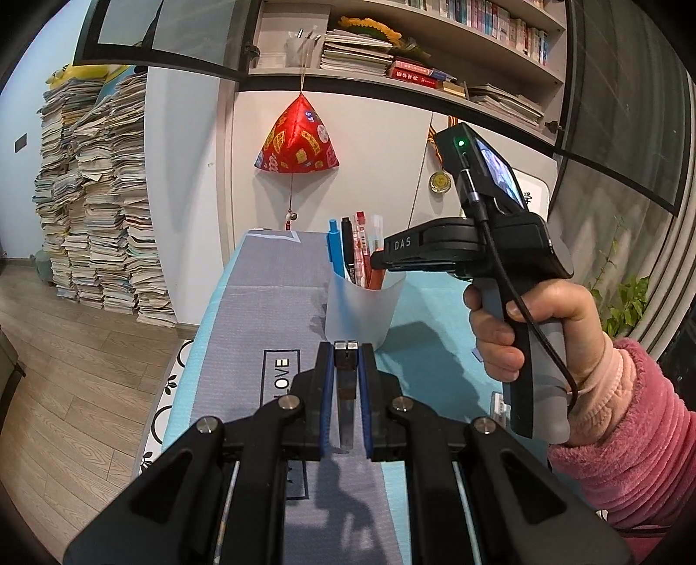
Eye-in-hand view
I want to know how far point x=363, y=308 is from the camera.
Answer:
Looks like 247mm.
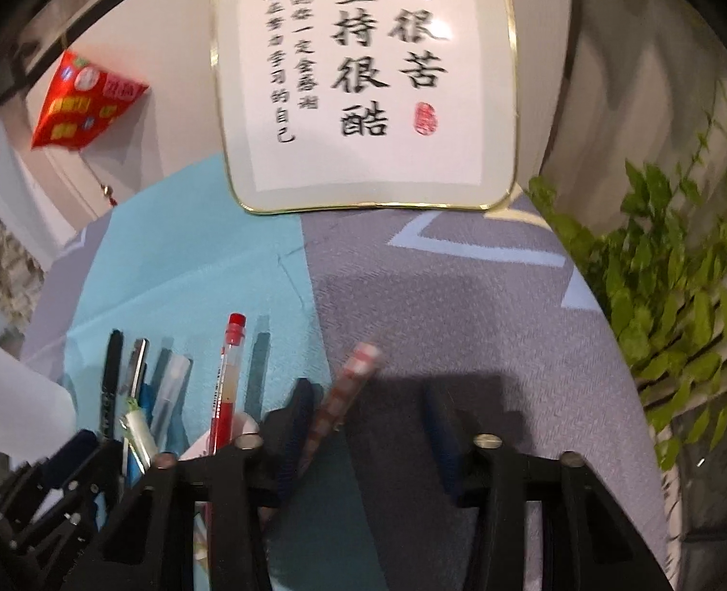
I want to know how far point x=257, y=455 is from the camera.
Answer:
Looks like 68mm.
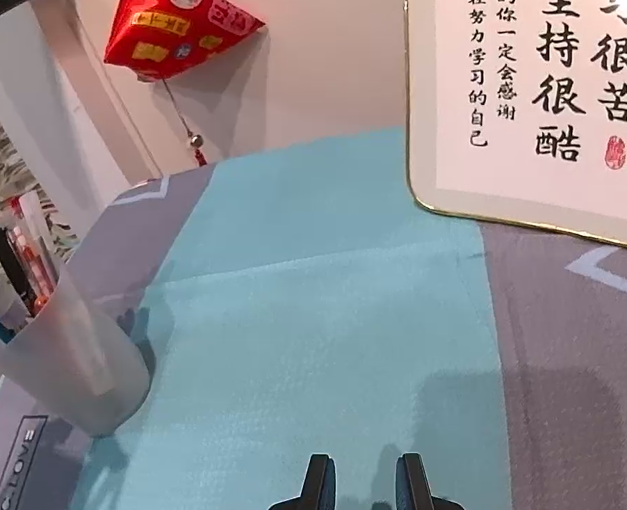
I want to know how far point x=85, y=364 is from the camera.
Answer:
Looks like 213mm.
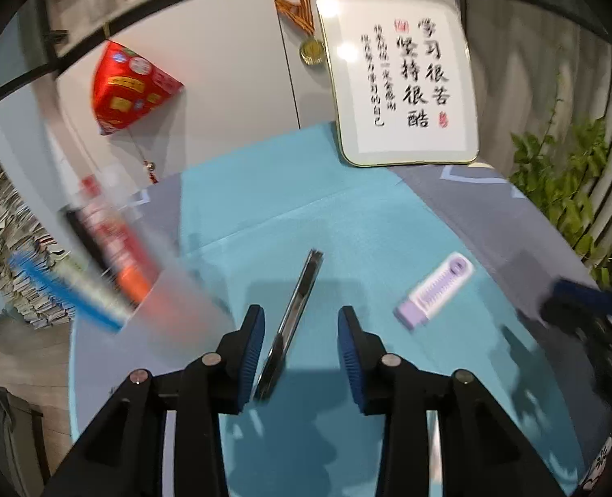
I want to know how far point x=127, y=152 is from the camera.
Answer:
Looks like 449mm.
